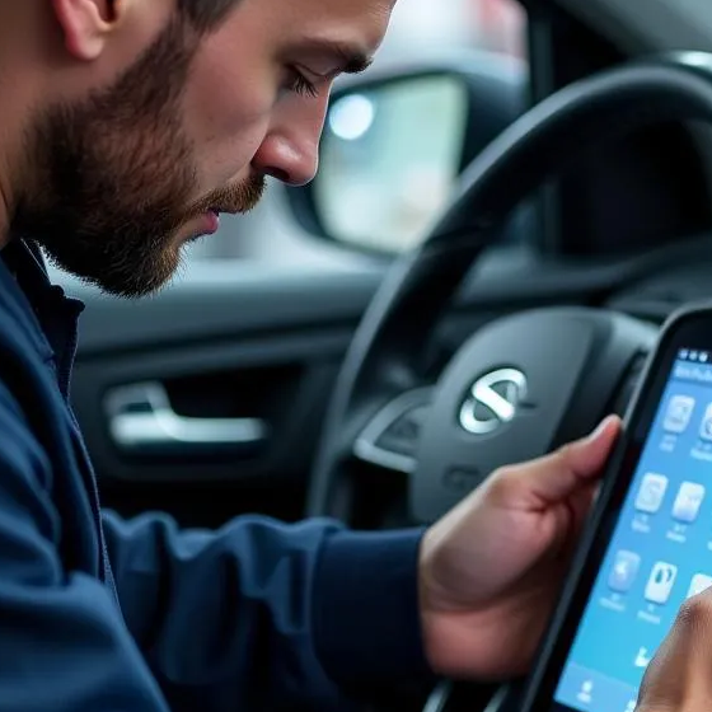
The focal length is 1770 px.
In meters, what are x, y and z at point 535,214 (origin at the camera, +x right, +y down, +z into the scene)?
(0.19, -0.15, 1.90)

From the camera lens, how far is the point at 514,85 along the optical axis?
1.91 meters

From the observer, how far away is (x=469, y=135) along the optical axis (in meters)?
1.93

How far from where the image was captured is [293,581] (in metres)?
1.15

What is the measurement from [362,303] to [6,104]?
1.06 metres

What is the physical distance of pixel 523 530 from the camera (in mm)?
1085

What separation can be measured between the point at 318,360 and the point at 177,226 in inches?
37.8

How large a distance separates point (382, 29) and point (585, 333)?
0.42 m

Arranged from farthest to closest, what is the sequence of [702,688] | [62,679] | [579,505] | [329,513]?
[329,513] > [579,505] > [702,688] > [62,679]

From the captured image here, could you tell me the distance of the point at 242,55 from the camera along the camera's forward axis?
2.63 feet

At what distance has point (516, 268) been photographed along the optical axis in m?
1.84

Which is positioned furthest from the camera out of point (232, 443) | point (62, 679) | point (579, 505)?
point (232, 443)

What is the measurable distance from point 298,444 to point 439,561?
27.9 inches

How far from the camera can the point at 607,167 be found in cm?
177

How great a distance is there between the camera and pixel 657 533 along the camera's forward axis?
0.98m

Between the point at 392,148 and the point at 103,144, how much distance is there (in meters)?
1.25

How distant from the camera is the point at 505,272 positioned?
183 centimetres

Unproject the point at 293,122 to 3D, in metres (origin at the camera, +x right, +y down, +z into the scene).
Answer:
(-0.03, -0.12, 0.88)

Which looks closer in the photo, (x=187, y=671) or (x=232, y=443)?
(x=187, y=671)

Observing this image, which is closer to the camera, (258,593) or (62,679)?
(62,679)

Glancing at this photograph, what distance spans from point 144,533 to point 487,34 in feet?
30.4

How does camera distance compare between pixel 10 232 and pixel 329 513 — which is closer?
pixel 10 232

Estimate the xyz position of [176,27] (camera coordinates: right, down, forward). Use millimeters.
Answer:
(-79, -144, 784)
